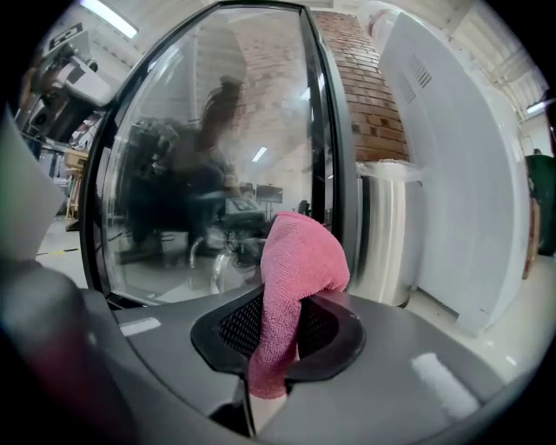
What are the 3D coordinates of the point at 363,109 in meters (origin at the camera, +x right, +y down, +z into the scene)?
(0.379, -0.500, 0.421)

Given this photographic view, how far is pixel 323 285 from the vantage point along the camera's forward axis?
83 mm

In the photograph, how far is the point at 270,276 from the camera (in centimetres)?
8.8

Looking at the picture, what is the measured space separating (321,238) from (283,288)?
0.154ft

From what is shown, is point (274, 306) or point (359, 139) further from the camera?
point (359, 139)

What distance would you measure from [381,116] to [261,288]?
0.78m

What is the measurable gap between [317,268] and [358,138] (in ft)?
1.95

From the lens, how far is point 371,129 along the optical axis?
423 mm

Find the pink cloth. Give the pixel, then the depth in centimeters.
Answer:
[291,287], 7.7 centimeters

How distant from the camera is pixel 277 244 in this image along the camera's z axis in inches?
3.90

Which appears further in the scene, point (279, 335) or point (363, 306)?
point (279, 335)

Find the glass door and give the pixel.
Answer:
(217, 156)

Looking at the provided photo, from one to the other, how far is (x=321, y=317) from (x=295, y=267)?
3.7 centimetres

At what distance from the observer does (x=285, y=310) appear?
75 mm

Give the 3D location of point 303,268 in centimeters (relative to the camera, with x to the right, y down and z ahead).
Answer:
(1.6, 3.2, 8.3)

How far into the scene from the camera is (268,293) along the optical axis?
83 millimetres

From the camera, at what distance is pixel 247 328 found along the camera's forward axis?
0.244 feet

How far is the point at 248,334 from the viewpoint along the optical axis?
0.248ft
